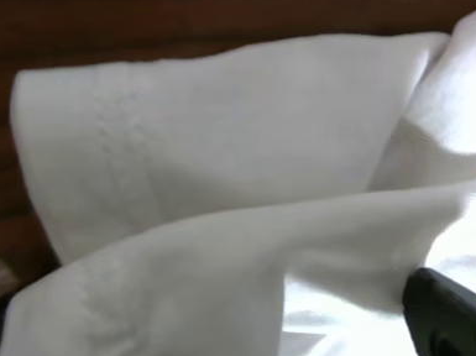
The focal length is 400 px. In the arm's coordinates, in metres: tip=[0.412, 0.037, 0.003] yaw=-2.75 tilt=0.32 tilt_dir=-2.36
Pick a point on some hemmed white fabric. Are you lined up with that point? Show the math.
Hemmed white fabric: pixel (245, 136)
Where the gripper would land: (231, 290)
Error right in the picture ≈ 0.003 m
Error up in the picture ≈ 0.037 m
Picture right, in the arm's axes = (cos(yaw), sin(yaw)) = (cos(-2.75), sin(-2.75)) = (-0.924, -0.382)
Picture up, in the arm's axes = (-sin(yaw), cos(yaw)) = (0.382, -0.924)
Move = error right * picture right + error up * picture up = 0.003 * (-0.924, -0.382) + 0.037 * (0.382, -0.924) = (0.011, -0.035) m
Target = tip + move = (0.412, 0.037) + (0.011, -0.035) = (0.423, 0.002) m
Distance to move = sqrt(0.011^2 + (-0.035)^2) = 0.037 m
Lined up (within 0.02 m)? 0.037 >= 0.02, so no
